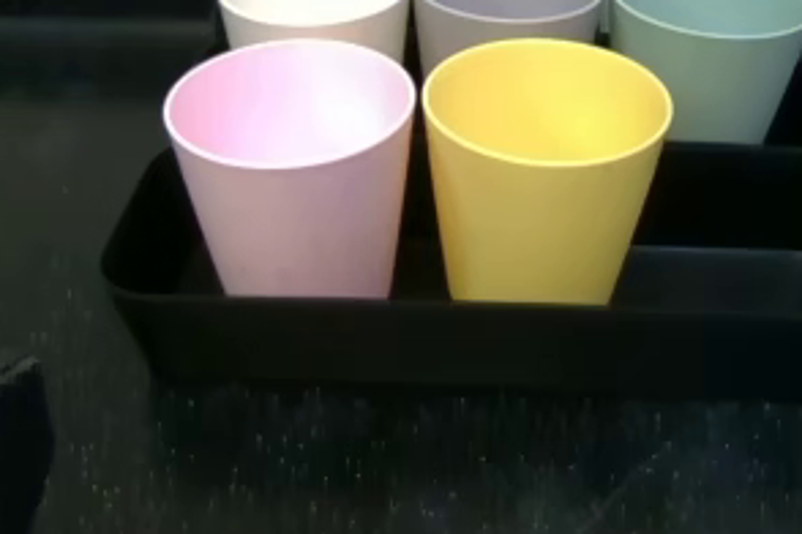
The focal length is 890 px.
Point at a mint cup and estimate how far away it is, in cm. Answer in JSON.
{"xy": [705, 1], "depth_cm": 39.6}
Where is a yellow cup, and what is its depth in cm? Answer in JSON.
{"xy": [546, 110], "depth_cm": 31.3}
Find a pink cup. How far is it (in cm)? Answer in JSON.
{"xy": [287, 115], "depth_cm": 30.9}
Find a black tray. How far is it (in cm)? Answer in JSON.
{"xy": [748, 213], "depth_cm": 34.4}
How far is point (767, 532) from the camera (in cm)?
25.0
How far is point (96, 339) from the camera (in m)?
0.313
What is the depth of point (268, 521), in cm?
25.1
